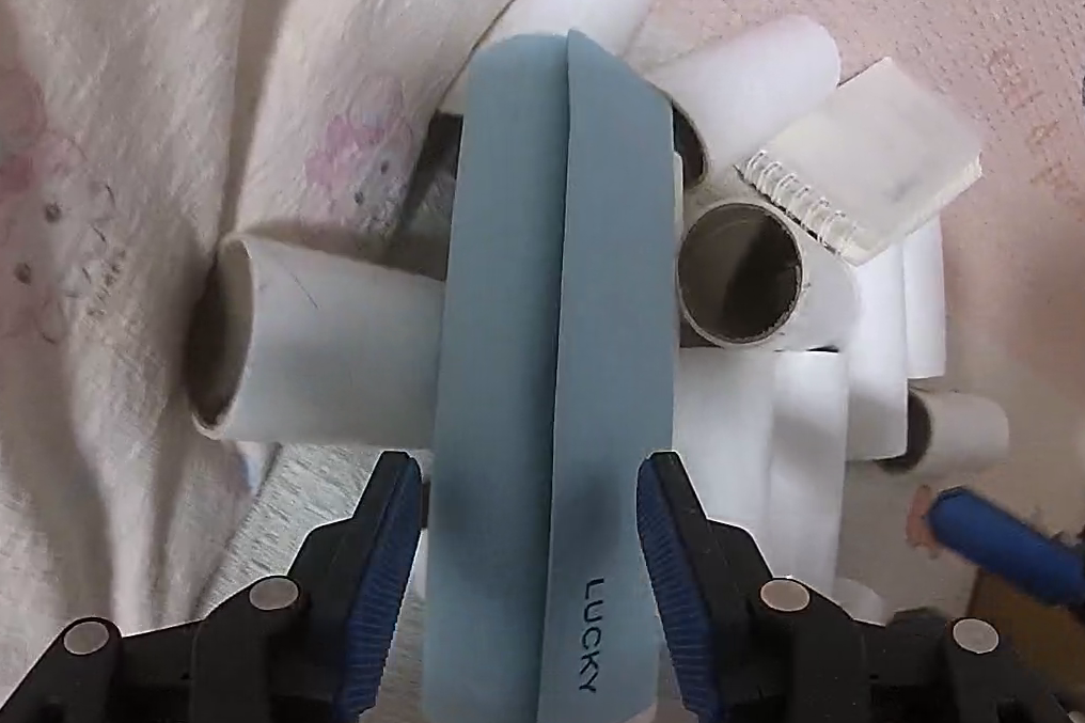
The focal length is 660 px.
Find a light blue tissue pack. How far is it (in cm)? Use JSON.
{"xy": [561, 293], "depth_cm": 13.1}
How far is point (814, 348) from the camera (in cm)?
24.2
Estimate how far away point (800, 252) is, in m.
0.181
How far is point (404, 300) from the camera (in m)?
0.151
